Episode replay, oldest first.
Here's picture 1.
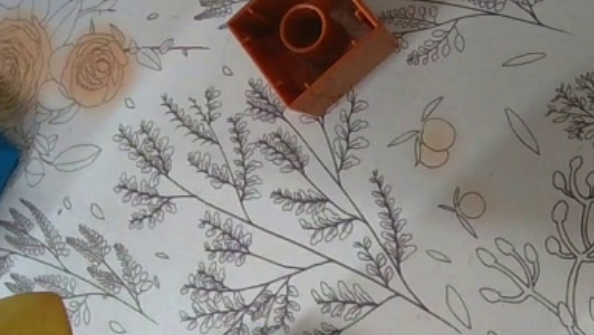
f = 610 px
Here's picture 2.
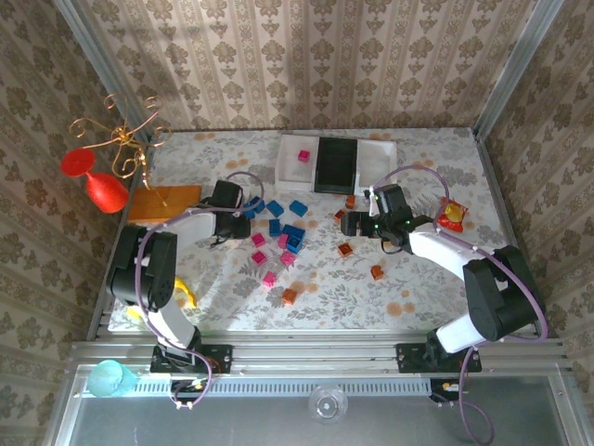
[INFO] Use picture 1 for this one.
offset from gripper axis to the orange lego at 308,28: left: 0.3 in, up: 0.6 in
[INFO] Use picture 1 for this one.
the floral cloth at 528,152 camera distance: 6.0 in
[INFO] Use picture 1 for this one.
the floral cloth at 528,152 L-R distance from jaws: right: 1.9 in
